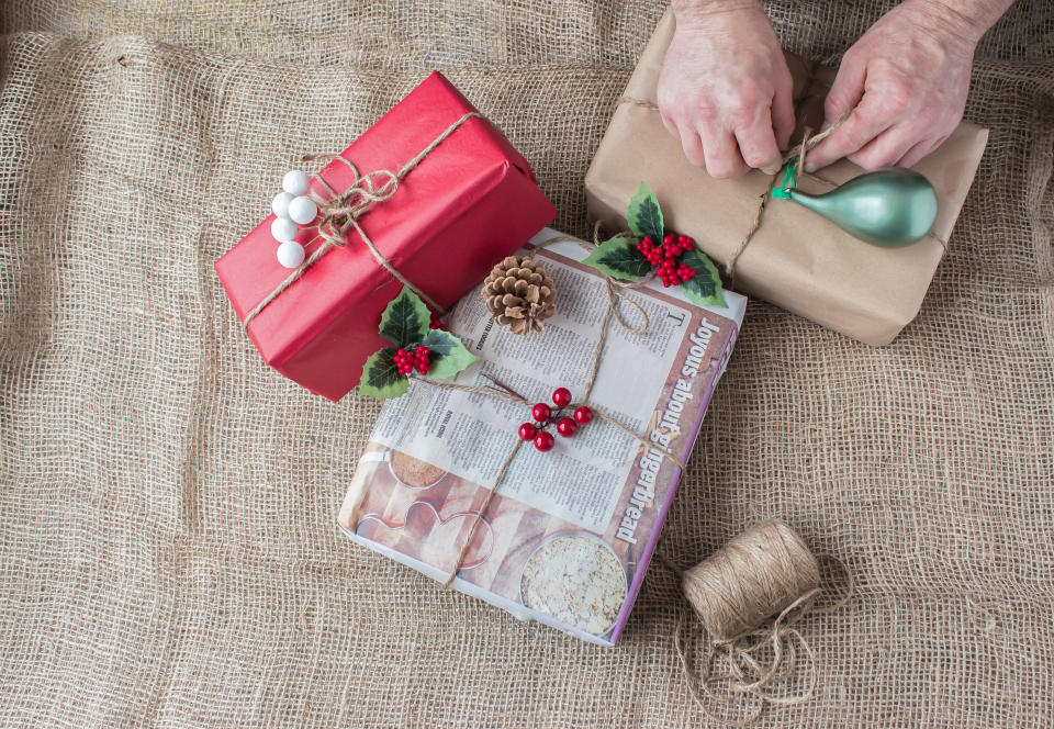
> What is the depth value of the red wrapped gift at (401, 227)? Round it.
About 25 inches
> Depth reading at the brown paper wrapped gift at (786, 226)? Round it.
About 26 inches
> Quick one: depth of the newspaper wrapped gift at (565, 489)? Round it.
About 26 inches
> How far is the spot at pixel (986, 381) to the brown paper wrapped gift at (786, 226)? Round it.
About 8 inches
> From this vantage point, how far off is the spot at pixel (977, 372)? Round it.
About 28 inches
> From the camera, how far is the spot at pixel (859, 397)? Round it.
About 28 inches
